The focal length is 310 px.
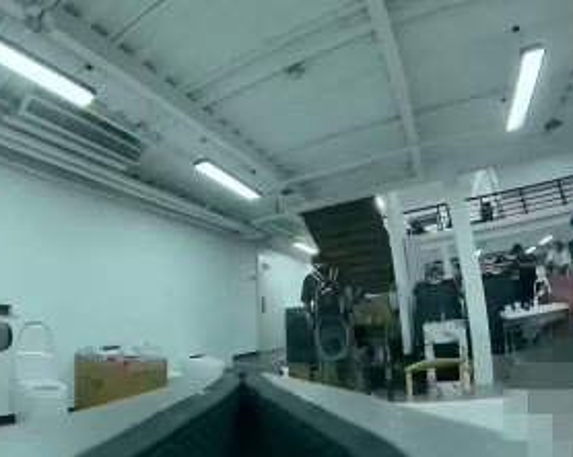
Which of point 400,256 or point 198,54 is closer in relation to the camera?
point 198,54

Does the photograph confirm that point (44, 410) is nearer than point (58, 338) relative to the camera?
Yes

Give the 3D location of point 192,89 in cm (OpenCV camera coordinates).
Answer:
(-78.4, -120.2, 244.3)

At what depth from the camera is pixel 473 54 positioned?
2254 mm

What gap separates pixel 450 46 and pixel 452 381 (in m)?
3.20

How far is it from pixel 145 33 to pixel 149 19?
0.444 ft

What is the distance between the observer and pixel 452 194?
3.85 meters

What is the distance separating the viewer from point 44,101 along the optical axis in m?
1.99

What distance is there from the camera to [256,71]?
2341mm

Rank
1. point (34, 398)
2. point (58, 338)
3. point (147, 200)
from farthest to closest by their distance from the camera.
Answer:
1. point (147, 200)
2. point (58, 338)
3. point (34, 398)

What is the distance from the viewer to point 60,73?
1.64 meters

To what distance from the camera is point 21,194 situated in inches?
97.30

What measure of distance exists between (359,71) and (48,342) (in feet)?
12.19

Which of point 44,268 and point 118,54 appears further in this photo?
point 44,268

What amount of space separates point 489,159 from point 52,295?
5.41 metres

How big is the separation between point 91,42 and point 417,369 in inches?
116.23

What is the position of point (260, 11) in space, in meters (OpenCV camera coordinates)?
(-0.136, -1.438, 1.798)

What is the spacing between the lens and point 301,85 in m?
2.57

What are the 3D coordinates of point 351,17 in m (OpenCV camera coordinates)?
(0.485, -1.454, 1.912)

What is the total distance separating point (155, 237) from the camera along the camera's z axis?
13.175 ft

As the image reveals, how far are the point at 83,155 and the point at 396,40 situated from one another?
3059 mm

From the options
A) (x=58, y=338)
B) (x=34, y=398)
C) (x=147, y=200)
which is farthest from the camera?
(x=147, y=200)

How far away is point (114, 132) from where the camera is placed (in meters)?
2.63
